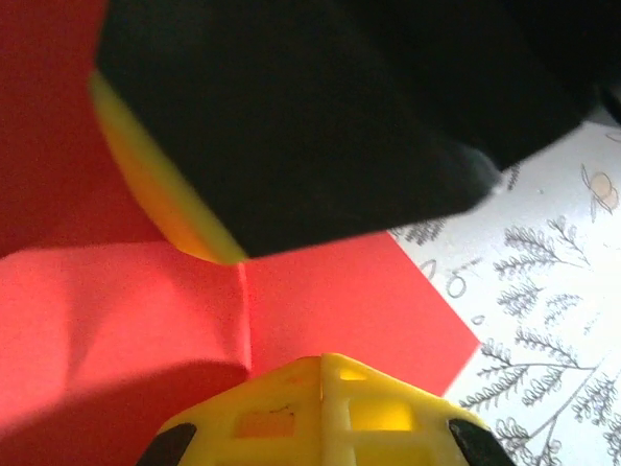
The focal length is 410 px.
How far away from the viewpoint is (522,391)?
4.72 inches

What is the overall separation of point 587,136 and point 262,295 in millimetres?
125

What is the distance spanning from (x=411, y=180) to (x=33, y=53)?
0.092 metres

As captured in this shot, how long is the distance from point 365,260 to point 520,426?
6.9cm

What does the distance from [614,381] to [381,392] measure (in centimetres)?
10.5

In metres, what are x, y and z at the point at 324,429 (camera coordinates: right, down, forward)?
(0.002, 0.030, 0.062)

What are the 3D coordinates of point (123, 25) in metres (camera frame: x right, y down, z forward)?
(-0.024, -0.027, 0.052)

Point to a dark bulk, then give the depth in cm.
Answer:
(289, 102), 4.9 cm

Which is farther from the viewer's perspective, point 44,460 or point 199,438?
point 44,460

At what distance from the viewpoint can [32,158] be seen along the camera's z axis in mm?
89

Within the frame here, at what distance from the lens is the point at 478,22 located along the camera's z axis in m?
0.045

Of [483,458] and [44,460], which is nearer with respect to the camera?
[483,458]

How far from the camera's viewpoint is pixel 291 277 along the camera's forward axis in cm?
10.3

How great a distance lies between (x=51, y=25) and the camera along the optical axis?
3.65 inches

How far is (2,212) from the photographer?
0.086m

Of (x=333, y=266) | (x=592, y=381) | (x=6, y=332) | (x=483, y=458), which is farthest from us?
(x=592, y=381)

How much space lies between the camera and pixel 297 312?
102mm

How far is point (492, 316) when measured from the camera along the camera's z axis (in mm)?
119
